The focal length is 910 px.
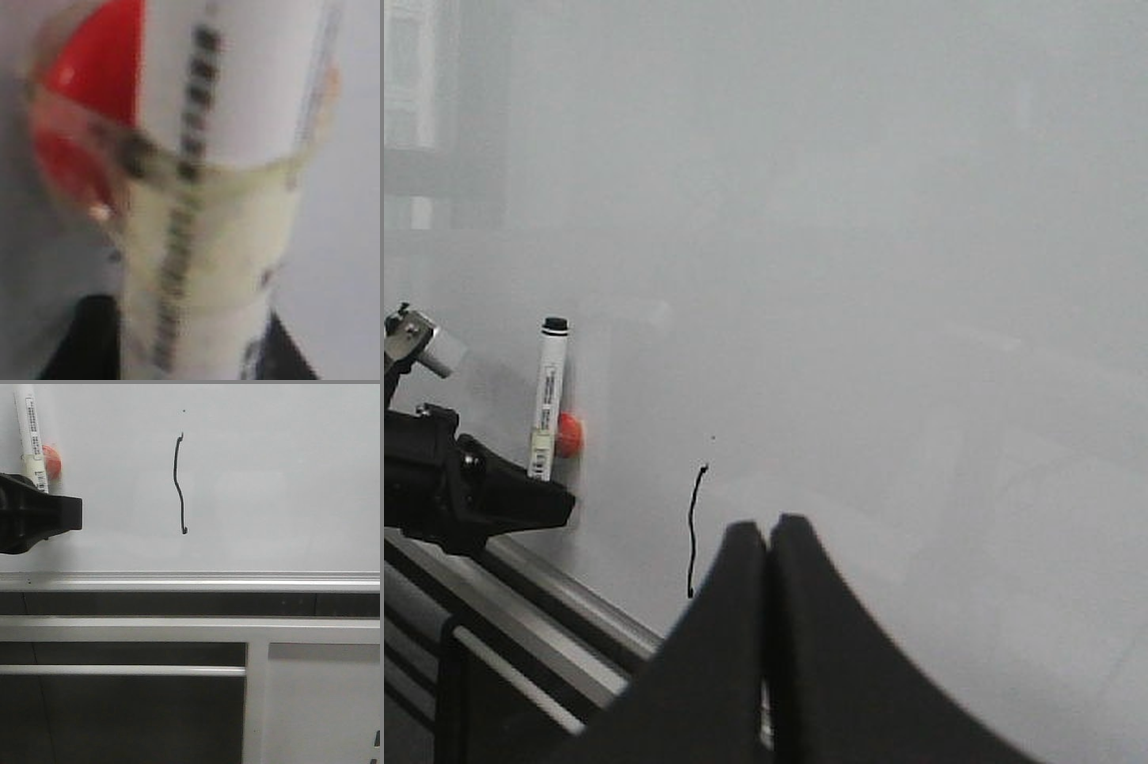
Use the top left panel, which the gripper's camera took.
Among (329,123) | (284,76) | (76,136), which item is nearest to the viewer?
(284,76)

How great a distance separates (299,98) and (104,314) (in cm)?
4.4

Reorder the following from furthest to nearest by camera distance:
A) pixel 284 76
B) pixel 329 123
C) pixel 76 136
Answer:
pixel 329 123 > pixel 76 136 > pixel 284 76

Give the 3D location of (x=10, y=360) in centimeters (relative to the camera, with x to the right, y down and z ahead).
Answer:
(-2.5, 2.3, 12.7)

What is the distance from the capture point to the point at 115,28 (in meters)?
0.090

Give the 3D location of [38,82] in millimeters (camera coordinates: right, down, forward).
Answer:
(-16, -11, 93)

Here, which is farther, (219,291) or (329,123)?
(329,123)

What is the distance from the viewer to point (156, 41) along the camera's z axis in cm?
7.1

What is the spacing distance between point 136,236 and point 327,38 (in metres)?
0.025

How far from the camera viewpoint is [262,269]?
0.280ft

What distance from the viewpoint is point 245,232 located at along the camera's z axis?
0.080 m

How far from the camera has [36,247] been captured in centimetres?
11.3

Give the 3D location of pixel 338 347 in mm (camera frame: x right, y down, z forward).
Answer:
(24, 26, 155)

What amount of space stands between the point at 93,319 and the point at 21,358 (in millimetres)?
27

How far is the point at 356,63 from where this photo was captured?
0.110m

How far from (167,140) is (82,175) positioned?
23 mm

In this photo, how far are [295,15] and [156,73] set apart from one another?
0.48 inches

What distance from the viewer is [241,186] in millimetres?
77

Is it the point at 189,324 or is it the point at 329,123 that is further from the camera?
the point at 329,123

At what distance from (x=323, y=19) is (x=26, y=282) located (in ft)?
0.203

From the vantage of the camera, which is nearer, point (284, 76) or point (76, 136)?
point (284, 76)

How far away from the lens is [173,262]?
0.082m

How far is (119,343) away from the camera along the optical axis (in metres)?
0.097
